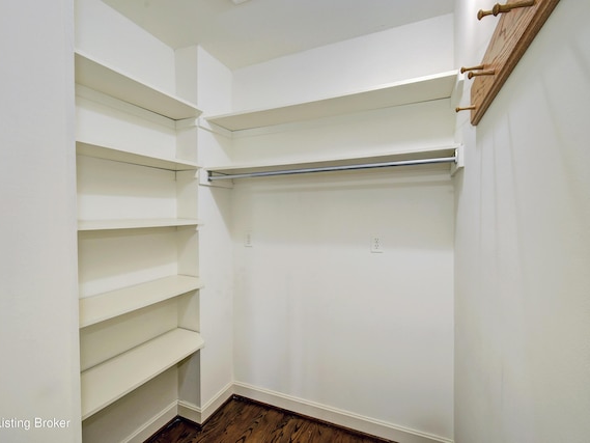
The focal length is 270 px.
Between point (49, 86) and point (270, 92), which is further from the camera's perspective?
point (270, 92)

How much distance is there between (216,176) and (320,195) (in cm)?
82

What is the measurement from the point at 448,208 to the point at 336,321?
1105mm

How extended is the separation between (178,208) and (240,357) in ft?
4.55

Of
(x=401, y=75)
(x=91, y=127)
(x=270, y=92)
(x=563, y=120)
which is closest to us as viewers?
(x=563, y=120)

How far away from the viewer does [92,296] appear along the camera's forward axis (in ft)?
4.94

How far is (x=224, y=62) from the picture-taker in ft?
7.05

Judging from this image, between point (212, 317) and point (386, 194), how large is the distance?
63.4 inches

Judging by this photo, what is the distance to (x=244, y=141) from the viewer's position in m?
2.26

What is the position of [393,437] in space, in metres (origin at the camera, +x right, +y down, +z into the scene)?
(0.67, 1.48, 1.85)

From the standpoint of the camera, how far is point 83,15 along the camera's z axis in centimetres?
144

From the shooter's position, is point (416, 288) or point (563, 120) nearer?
point (563, 120)

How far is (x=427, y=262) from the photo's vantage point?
178cm

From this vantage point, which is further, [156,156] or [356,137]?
[356,137]

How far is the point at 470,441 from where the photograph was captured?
126cm

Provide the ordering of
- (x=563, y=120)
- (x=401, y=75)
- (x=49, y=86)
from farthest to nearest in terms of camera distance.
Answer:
(x=401, y=75)
(x=49, y=86)
(x=563, y=120)

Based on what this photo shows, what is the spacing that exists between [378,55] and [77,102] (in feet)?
6.19

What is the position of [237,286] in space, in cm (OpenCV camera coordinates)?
(-51, 57, 231)

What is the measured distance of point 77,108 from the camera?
141 cm

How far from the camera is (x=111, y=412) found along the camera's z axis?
5.28ft

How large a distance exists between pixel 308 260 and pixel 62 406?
154 cm

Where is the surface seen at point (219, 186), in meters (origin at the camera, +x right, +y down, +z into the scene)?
(-0.62, -0.29, 2.13)

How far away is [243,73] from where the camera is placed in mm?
2240
